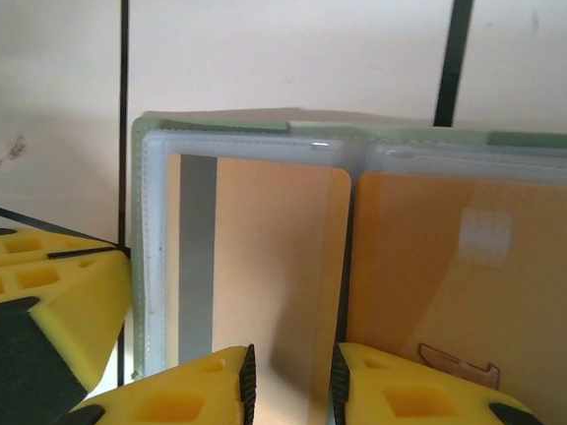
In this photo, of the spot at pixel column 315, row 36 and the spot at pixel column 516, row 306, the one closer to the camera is the spot at pixel column 516, row 306.
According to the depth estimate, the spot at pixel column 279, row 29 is 9.8 cm from the camera.
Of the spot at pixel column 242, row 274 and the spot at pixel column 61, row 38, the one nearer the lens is the spot at pixel column 242, row 274.
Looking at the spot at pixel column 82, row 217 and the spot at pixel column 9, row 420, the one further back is the spot at pixel column 82, row 217.
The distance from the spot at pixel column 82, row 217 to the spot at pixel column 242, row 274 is 8.2 cm.
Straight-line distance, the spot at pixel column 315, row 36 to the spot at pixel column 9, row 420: 12.4 cm.
